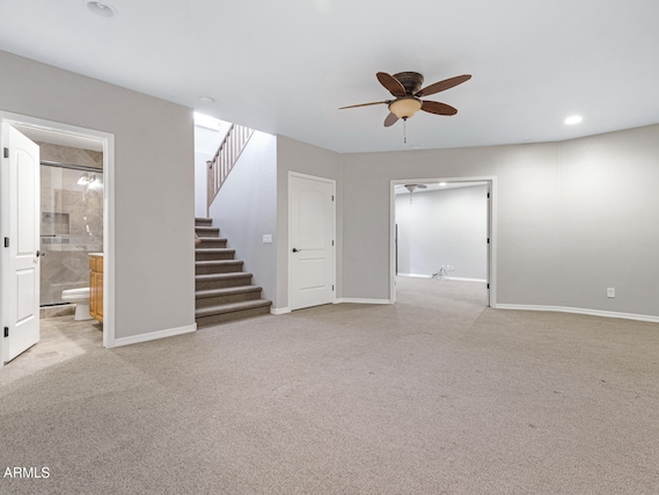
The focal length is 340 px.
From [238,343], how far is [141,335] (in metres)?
1.04

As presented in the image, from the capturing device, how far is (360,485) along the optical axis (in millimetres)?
1485

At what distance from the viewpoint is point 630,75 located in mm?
3059

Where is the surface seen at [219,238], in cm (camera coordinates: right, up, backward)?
(-192, 16, -598)

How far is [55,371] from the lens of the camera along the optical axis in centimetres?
287

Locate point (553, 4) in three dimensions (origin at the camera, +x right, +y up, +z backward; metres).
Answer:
(1.46, 1.58, -2.16)

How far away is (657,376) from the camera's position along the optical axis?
2640mm

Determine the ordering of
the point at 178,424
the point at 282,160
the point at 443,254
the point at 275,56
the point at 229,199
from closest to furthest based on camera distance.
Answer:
the point at 178,424 < the point at 275,56 < the point at 282,160 < the point at 229,199 < the point at 443,254

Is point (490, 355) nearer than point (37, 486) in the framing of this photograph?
No

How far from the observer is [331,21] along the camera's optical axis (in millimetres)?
2397

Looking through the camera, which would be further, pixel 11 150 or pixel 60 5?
pixel 11 150

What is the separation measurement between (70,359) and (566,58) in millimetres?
5109

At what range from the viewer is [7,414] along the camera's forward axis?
2.15m

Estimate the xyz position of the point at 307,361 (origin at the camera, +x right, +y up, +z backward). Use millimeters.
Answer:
(-194, -1019, -3042)

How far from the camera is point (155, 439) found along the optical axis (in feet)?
6.07

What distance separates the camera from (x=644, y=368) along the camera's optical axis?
2.82 meters

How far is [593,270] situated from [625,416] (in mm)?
3542

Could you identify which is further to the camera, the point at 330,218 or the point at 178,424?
the point at 330,218

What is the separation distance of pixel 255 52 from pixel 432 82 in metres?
1.71

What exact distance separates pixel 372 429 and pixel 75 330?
3982 mm

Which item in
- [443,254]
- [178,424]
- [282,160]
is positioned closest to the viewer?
[178,424]

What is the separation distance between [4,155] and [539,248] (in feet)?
21.2

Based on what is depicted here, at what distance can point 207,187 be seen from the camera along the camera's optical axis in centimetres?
716
